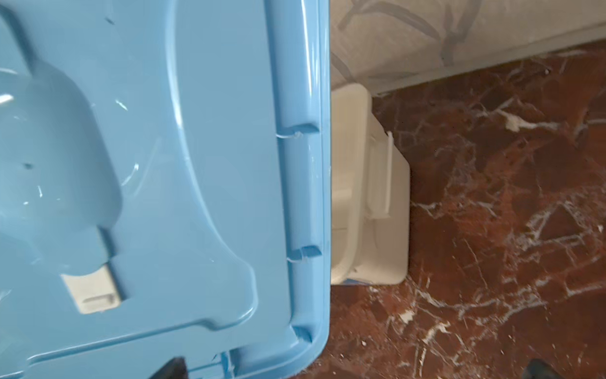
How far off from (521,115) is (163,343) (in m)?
0.471

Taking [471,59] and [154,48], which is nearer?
[154,48]

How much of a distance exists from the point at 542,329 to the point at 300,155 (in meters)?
0.350

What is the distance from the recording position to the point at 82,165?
0.150 metres

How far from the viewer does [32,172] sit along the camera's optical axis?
0.146m

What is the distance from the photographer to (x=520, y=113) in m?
0.420

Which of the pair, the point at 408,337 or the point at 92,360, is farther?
the point at 408,337

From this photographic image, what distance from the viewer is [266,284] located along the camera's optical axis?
0.204 m

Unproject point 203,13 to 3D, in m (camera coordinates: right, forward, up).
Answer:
(-0.036, 0.132, 0.063)

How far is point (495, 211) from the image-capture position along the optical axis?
402 mm

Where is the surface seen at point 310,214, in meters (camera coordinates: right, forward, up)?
(0.006, 0.186, -0.013)

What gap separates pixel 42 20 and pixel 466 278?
1.441ft

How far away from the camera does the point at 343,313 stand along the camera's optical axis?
0.522 meters

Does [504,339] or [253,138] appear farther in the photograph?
[504,339]

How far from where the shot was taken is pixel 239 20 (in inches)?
5.29

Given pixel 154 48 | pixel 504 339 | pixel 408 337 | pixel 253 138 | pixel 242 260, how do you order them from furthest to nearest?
1. pixel 408 337
2. pixel 504 339
3. pixel 242 260
4. pixel 253 138
5. pixel 154 48

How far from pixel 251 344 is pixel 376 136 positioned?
26.0 cm

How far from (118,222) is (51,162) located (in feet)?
0.118

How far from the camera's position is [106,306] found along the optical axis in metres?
0.190

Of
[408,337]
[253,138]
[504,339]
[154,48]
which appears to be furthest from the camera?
[408,337]

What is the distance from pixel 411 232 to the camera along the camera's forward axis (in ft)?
1.575

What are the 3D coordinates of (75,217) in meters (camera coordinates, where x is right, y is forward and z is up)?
(-0.096, 0.160, -0.011)

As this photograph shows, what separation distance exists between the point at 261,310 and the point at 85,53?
15.2 cm
